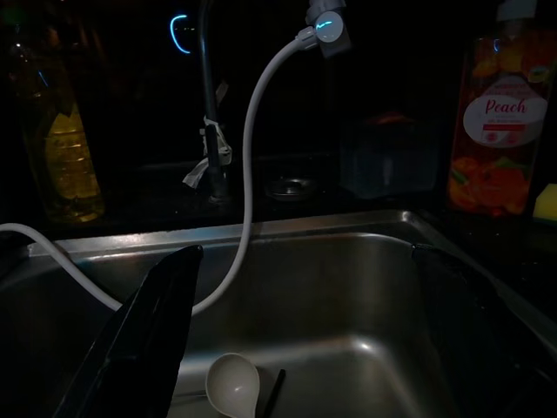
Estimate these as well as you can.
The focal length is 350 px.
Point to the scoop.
(x=232, y=383)
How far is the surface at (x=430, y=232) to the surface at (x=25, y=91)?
Roughly 0.516m in a straight line.
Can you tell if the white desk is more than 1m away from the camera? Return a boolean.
I don't see any white desk in this image.
